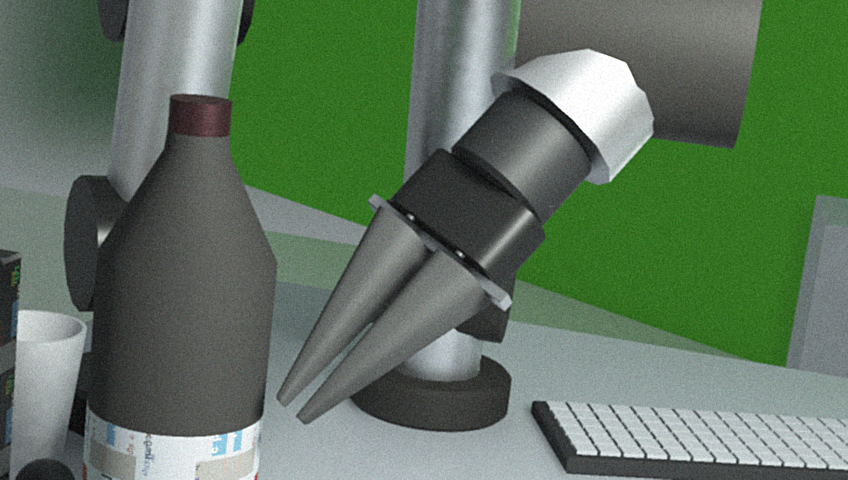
From the viewpoint of this photo, the bottle at pixel [182, 316] is 68 centimetres away.
Between the keyboard at pixel [691, 443] and the cup at pixel [44, 383], the one that lies farther from the camera is the keyboard.
As the crow flies, the keyboard at pixel [691, 443] to the cup at pixel [44, 383] is 51 centimetres.
The z-distance from the camera to pixel [508, 197] is 70 centimetres.
The distance separating pixel [684, 230] and the bottle at pixel [182, 316] is roughly 420 centimetres.
Pixel [684, 230] sits 476 centimetres from the camera.
Measured from the camera, pixel [547, 417] is 120 centimetres away.
In this photo, of pixel [177, 46] and pixel [668, 423], the more distant one is pixel [668, 423].
